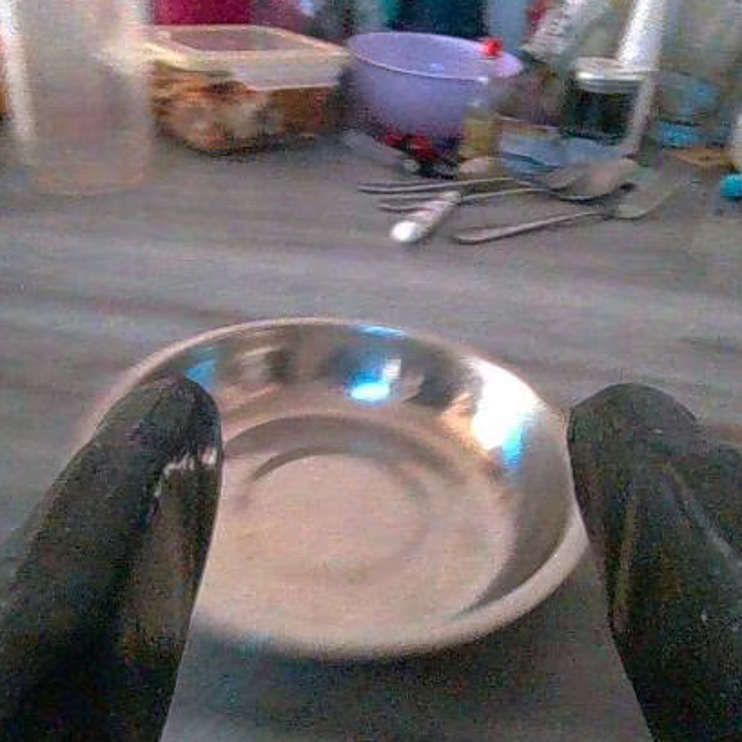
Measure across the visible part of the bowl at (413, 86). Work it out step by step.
Real size ≈ 9.4 cm
Endpoints: (354, 86), (481, 86)
Apparent size = 481 - 354 = 127 px
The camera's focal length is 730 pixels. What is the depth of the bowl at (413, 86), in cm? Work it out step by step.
Depth = focal length * real size / apparent size = 730 * 9.4 / 127 = 54.0 cm
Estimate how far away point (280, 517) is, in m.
0.205
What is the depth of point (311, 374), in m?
0.255
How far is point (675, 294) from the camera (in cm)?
35.7
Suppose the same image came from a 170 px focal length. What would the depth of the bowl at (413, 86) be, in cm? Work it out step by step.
Depth = focal length * real size / apparent size = 170 * 9.4 / 127 = 12.6 cm
